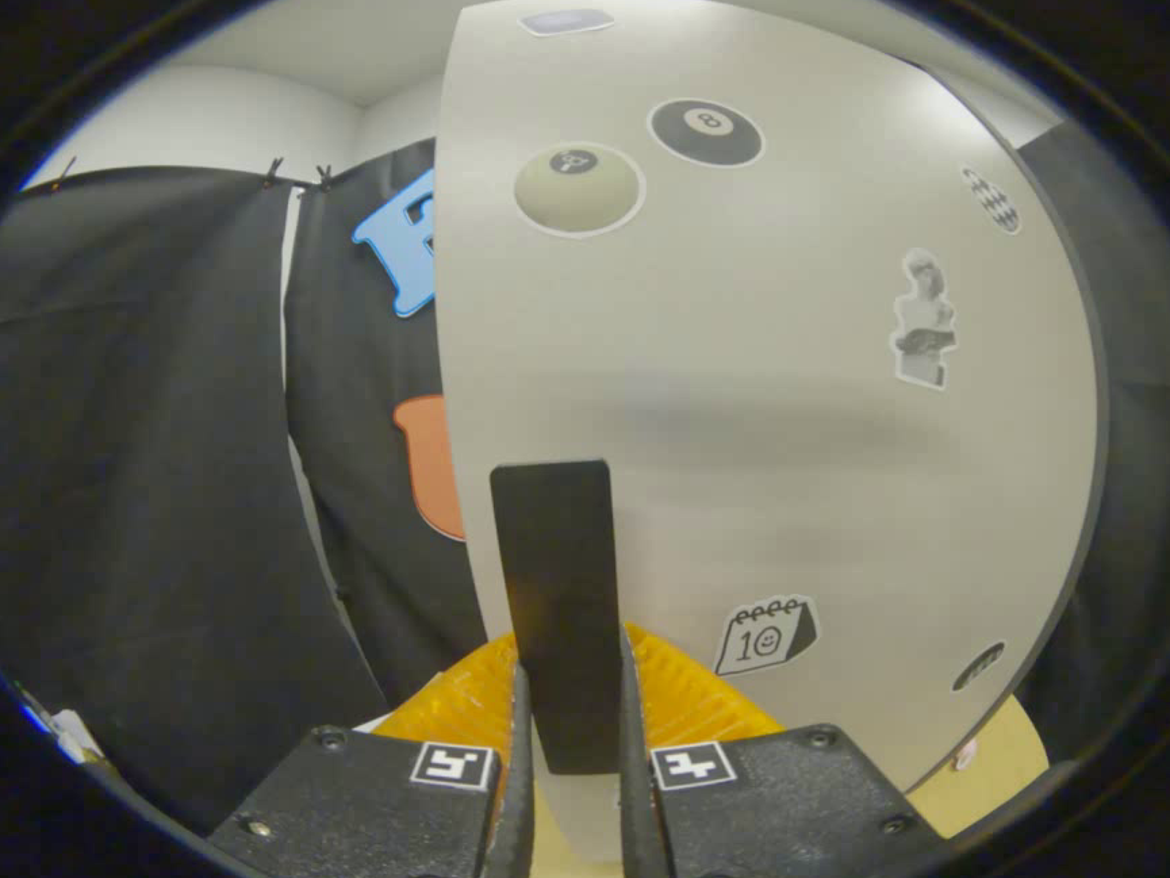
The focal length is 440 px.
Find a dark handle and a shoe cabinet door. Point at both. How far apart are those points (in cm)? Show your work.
Dark handle: pixel (556, 602), depth ≈ 12.1 cm
Shoe cabinet door: pixel (777, 413), depth ≈ 14.0 cm
Offset in the image plane ≈ 10.0 cm
Depth offset = 14.0 - 12.1 = 1.9 cm
Total distance = sqrt(offset in the image plane^2 + depth offset^2) = sqrt(10.0^2 + 1.9^2) = 10.2 cm
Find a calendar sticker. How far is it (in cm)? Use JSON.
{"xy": [764, 635], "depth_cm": 15.5}
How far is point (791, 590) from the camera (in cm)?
15.1
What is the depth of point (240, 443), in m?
0.762
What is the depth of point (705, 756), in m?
0.065
